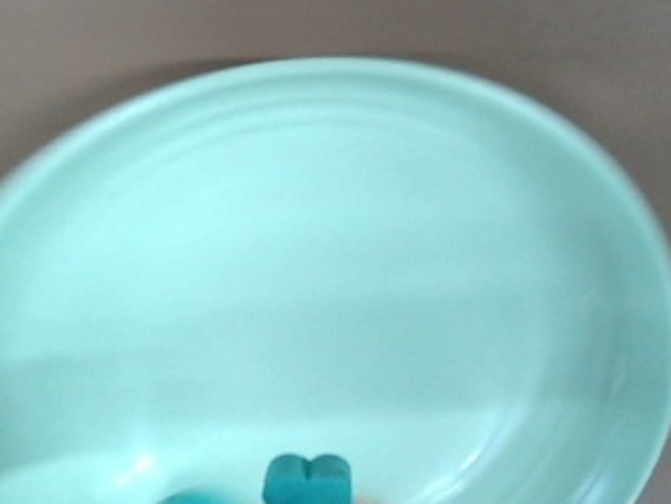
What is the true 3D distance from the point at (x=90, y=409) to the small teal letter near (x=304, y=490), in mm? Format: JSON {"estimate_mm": 102}
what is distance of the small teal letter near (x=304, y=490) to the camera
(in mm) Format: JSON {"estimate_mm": 144}
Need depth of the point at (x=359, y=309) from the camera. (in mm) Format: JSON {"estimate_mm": 225}
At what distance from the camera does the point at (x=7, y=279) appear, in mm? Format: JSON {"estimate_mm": 198}
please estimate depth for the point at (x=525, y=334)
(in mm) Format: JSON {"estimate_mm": 236}
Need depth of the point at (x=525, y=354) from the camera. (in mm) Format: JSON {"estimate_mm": 238}
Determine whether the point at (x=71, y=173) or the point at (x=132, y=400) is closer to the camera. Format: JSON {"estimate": "point at (x=71, y=173)"}
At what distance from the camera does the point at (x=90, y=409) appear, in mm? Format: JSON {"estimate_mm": 225}
